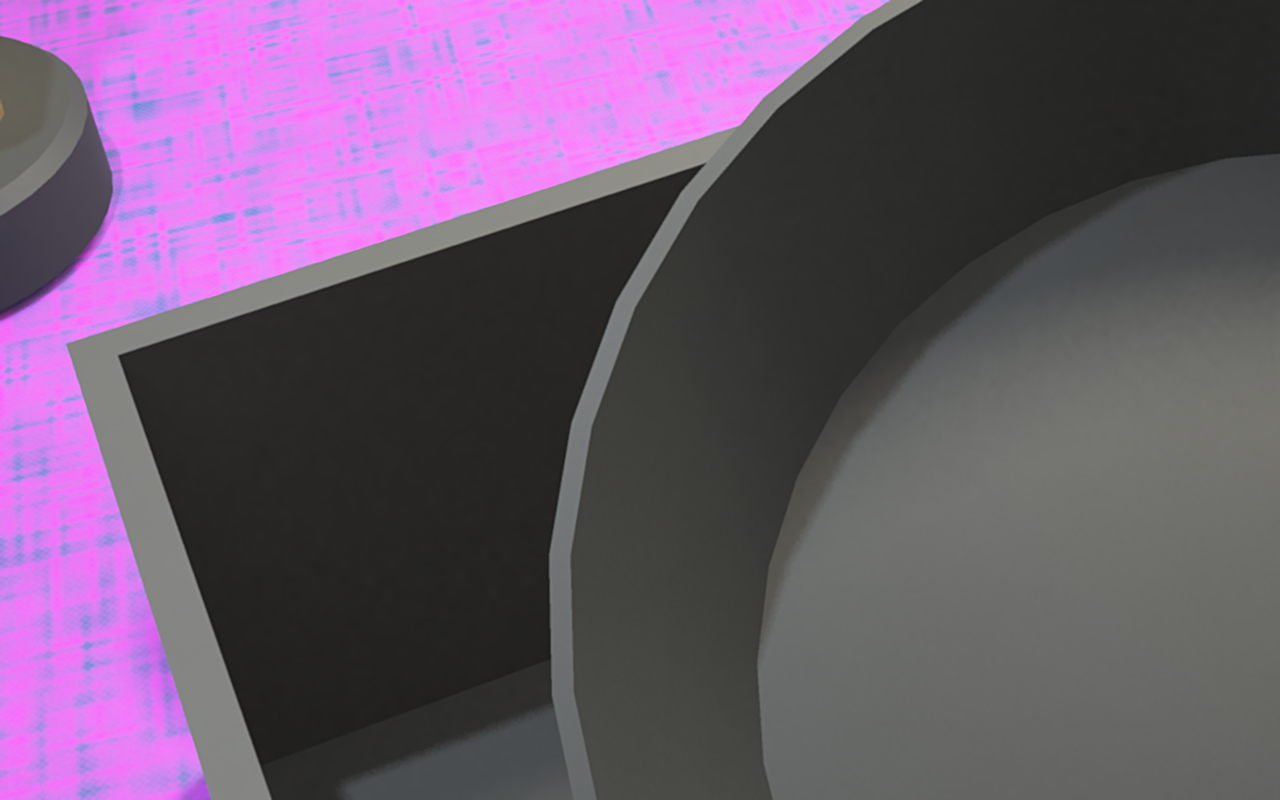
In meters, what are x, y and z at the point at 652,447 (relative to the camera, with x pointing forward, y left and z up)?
(0.347, -0.002, -0.007)

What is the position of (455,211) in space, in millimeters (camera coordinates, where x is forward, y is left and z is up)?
(643, 51, 52)

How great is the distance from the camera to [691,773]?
334 millimetres

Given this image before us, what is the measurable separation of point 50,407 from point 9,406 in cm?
1.1

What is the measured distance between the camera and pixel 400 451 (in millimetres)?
459

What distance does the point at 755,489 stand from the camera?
0.366 m

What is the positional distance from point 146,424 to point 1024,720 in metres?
0.176

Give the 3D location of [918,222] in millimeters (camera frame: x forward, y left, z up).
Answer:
(381, -46, 29)

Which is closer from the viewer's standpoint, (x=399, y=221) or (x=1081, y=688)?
(x=1081, y=688)

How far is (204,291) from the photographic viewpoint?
0.629m

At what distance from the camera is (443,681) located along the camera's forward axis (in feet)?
1.652

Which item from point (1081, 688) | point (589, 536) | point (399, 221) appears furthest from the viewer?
point (399, 221)

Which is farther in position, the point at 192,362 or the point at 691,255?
the point at 192,362

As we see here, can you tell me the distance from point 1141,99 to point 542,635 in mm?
188

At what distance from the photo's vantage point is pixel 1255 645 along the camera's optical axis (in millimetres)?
354

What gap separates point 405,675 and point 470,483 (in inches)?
2.06

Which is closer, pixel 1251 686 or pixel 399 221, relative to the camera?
pixel 1251 686

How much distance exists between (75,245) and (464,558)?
20.9 centimetres

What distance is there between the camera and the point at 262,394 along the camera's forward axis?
0.438 metres

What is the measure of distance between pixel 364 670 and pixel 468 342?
0.085 meters

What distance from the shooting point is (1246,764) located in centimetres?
34.6

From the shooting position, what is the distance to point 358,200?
65.2cm

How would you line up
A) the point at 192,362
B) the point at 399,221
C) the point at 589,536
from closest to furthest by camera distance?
the point at 589,536, the point at 192,362, the point at 399,221
